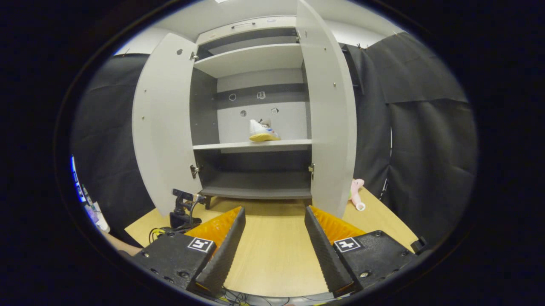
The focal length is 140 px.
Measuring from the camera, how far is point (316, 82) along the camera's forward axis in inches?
11.09

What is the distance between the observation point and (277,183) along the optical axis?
55.3cm

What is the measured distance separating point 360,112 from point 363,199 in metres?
0.726

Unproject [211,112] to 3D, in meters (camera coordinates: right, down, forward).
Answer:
(-0.327, -0.258, 0.623)

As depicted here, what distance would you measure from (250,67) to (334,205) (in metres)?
0.752

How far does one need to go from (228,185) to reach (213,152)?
21.4 centimetres

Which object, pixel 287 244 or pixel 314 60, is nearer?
pixel 314 60

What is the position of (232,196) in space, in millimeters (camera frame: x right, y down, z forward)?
(-155, 171, 467)

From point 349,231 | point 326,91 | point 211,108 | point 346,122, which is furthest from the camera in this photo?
point 211,108

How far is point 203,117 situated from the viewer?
1.817 ft

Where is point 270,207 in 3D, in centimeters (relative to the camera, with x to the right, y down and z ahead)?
(-1.5, 25.6, 56.0)

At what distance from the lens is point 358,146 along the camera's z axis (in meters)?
0.903

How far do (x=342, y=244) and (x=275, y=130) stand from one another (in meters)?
0.656

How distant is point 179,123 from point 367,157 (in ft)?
3.986

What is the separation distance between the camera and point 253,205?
0.575 m

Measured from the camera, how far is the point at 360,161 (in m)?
0.922

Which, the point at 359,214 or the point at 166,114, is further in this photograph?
the point at 359,214

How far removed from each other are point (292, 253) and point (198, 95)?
2.544 feet

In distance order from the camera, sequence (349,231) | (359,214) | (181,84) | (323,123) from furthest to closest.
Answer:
(359,214) → (181,84) → (323,123) → (349,231)

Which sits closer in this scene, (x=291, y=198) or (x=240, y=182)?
(x=291, y=198)

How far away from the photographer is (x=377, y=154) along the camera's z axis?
0.881 m

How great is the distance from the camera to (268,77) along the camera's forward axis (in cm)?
61.1

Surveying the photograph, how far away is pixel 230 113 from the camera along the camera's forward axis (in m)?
0.685
